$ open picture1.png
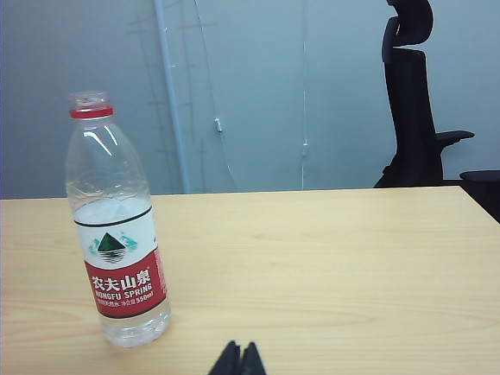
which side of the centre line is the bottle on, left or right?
left
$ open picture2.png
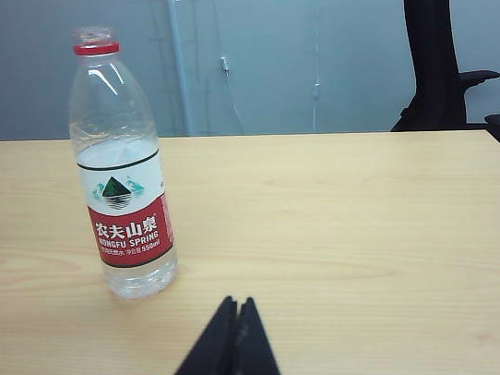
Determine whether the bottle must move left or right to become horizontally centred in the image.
right
